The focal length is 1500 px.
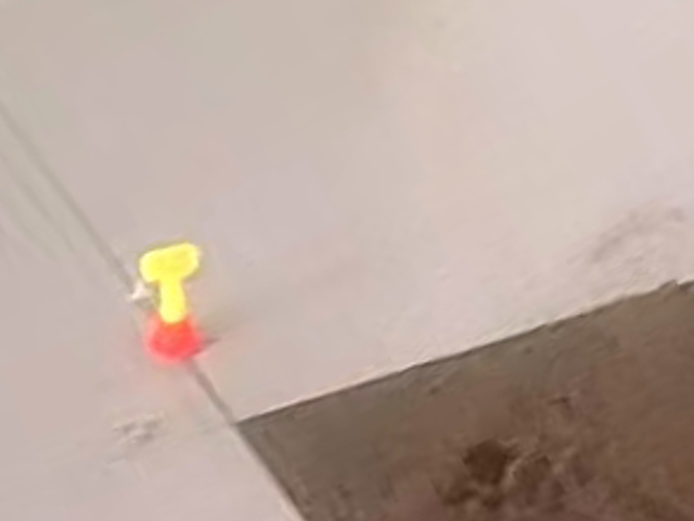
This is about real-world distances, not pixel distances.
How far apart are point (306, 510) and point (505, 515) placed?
0.116 m

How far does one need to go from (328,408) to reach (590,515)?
180 mm

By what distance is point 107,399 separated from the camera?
3.218 ft

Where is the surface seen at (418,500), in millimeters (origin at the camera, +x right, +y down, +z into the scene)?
(41, 140, 870)

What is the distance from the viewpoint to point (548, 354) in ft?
3.260

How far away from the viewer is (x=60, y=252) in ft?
3.765

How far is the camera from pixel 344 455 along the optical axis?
90.5 cm

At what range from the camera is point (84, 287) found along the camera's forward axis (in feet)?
3.611

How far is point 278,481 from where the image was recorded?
2.896 feet

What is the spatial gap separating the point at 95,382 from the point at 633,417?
1.161 ft

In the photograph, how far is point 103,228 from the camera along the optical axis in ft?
3.745

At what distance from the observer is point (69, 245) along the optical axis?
114.8cm

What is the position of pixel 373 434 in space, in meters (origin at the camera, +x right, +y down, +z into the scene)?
(0.016, 0.107, 0.921)

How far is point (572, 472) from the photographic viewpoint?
900mm

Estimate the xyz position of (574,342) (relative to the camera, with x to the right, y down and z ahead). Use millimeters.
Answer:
(151, 55, 1003)
